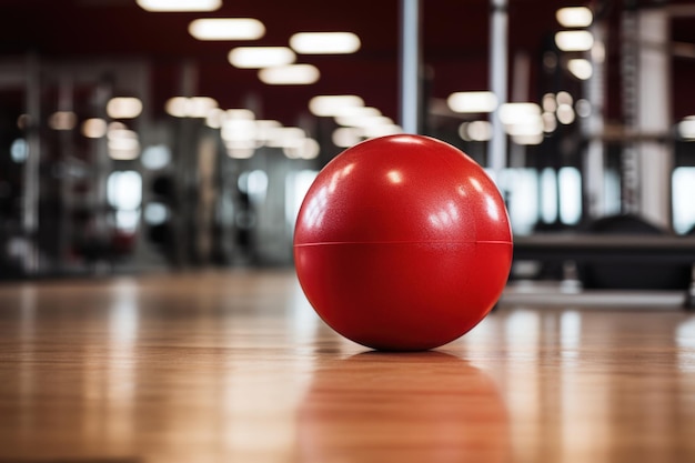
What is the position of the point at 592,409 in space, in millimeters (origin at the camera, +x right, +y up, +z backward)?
(300, -218, -1130)

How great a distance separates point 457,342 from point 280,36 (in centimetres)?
735

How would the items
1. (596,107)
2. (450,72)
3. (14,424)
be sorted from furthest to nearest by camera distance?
(450,72) > (596,107) > (14,424)

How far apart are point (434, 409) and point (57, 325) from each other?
1813 millimetres

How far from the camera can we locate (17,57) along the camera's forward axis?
9.95 m

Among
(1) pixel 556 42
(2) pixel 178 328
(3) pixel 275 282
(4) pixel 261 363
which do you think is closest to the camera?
(4) pixel 261 363

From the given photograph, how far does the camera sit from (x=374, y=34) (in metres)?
8.91

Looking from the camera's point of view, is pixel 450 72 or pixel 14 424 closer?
pixel 14 424

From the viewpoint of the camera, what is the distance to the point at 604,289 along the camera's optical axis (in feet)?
12.9

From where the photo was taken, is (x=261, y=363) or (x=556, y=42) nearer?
(x=261, y=363)

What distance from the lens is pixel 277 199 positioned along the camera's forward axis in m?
15.8

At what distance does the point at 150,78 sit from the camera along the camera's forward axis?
37.9ft

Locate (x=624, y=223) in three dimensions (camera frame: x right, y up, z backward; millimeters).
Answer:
(1170, 33, -3895)

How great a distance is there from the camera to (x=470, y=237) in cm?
173

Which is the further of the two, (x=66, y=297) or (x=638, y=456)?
(x=66, y=297)

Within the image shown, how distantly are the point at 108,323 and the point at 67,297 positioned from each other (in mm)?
2094

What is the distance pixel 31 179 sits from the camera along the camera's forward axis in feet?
27.8

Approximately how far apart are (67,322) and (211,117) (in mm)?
11409

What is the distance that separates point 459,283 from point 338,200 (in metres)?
0.27

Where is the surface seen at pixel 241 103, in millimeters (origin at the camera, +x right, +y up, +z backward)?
(-1523, 1834, -13250)

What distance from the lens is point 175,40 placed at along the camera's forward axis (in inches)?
366

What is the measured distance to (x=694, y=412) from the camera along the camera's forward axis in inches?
43.6

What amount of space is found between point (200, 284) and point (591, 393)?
19.0 feet
